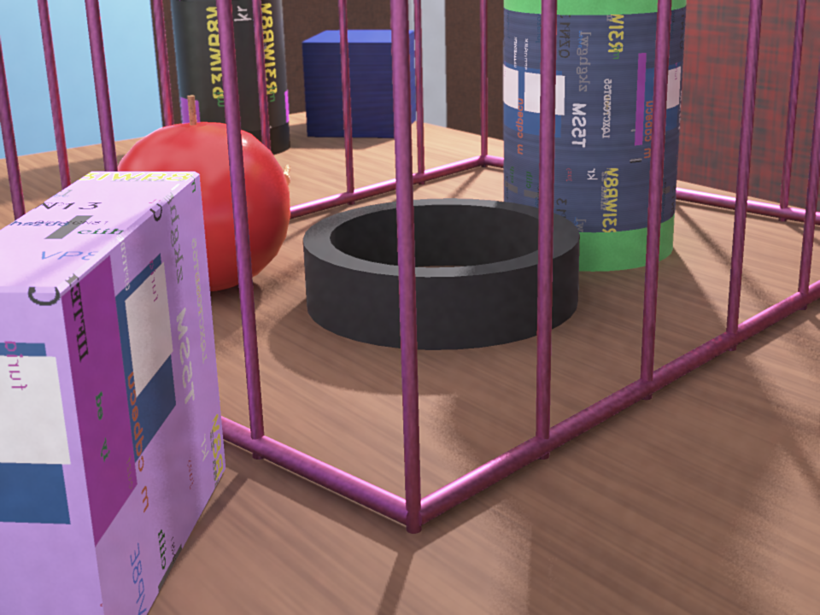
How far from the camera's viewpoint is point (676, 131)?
429 mm

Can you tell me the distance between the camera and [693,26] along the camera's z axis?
0.771 meters

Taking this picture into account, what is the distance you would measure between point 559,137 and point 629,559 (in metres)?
0.204

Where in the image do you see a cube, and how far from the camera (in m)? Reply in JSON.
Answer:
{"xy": [363, 81], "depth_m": 0.657}

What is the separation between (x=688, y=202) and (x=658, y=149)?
0.749 ft

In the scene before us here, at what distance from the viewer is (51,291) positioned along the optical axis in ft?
0.615

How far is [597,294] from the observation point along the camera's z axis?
40.6 centimetres

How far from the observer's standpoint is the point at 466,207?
431 mm

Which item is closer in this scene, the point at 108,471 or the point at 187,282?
the point at 108,471

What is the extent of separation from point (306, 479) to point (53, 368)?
10.3cm

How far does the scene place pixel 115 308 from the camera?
212 millimetres

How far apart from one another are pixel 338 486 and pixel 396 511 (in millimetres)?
19

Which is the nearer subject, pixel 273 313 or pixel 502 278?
pixel 502 278

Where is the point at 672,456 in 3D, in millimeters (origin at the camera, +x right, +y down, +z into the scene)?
(66, 37, 290)

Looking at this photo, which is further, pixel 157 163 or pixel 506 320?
pixel 157 163

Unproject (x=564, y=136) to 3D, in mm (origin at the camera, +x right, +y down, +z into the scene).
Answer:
(55, -61, 415)

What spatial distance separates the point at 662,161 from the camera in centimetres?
30.0

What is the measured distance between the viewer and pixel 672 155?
430mm
